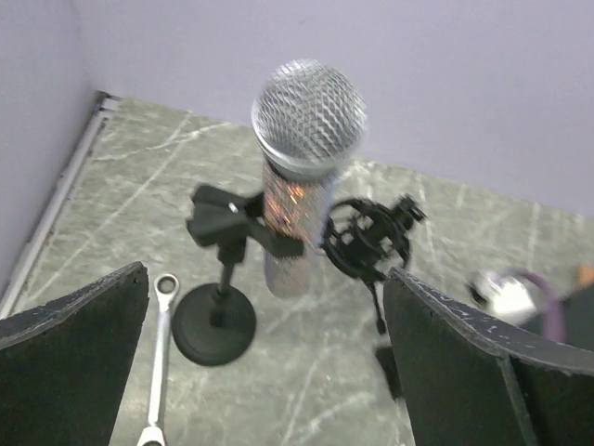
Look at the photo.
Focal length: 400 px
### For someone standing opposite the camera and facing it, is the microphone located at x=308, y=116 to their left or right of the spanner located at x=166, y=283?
left

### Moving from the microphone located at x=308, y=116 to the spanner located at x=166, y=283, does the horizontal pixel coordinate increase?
no

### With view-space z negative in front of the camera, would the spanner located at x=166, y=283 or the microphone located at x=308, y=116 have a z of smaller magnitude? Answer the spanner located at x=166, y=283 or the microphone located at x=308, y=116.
the microphone

